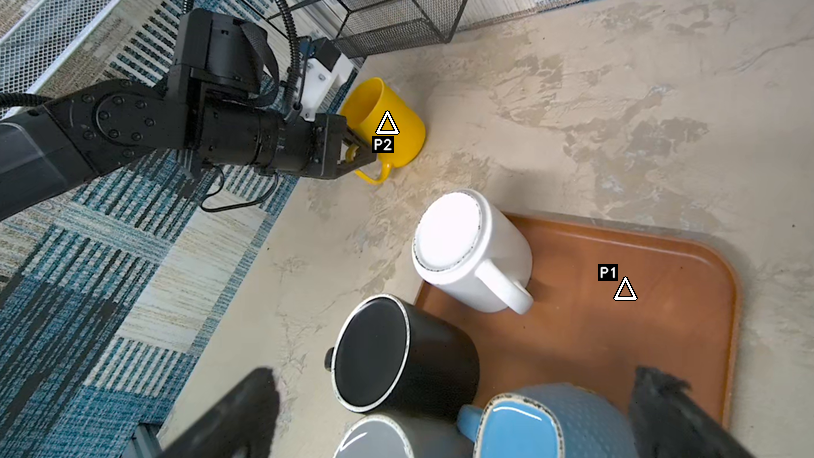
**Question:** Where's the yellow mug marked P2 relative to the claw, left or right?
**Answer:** Left.

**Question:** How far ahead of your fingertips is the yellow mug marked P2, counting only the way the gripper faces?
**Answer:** Approx. 40.9 cm.

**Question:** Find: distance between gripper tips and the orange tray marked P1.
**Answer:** Approx. 25.1 cm.

